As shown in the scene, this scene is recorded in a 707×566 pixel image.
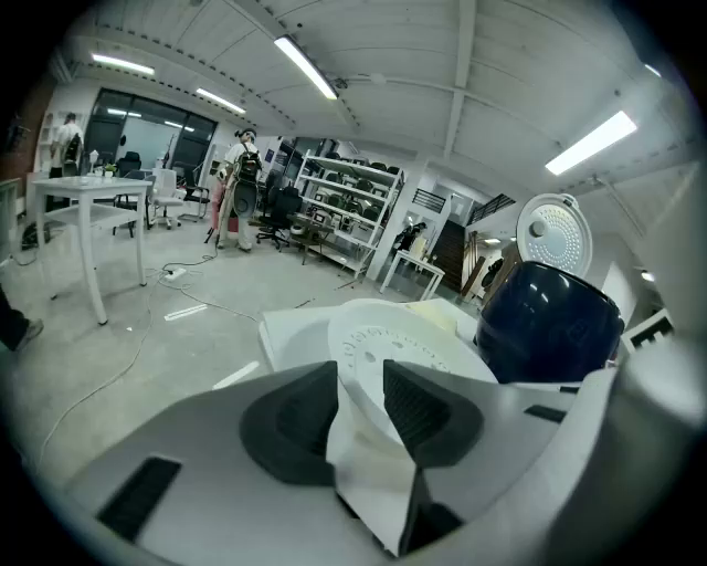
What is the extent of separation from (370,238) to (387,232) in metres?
0.568

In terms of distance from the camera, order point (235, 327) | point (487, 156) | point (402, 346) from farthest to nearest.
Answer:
point (487, 156)
point (235, 327)
point (402, 346)

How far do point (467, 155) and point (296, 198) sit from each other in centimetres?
321.5

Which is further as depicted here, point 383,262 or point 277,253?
point 383,262

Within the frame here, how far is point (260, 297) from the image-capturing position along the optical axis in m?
1.359

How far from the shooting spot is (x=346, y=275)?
281.2 centimetres

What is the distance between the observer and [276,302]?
4.623 feet

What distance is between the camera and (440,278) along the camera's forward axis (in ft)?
7.871

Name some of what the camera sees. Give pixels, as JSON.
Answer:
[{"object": "cooker", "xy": [547, 326]}]

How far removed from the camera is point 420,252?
8.083ft

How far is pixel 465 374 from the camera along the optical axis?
170 millimetres

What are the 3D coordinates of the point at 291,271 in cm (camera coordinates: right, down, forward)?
(-88.7, -13.1, 212.3)

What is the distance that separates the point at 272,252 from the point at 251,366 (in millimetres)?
2094

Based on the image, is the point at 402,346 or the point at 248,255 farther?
the point at 248,255

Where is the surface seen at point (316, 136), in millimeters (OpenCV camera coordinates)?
(-995, -3485, 3204)

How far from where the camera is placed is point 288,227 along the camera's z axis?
2903 mm

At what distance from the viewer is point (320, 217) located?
3.069 m

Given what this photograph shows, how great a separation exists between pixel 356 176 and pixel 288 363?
11.756 ft
